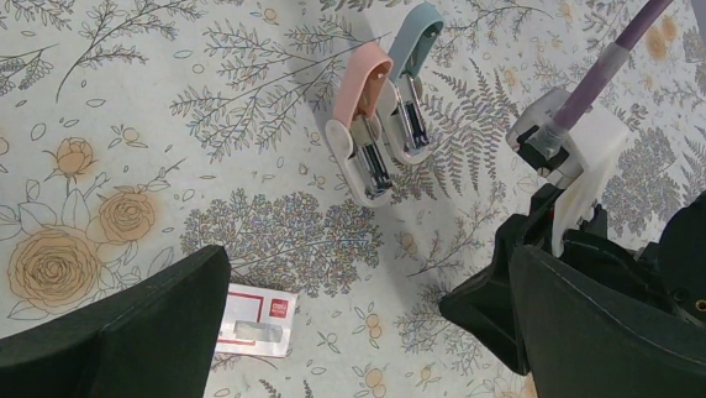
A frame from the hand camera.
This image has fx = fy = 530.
### How far away is the red-and-white box at (x=259, y=308) from the hand's fingertips?
16.8 cm.

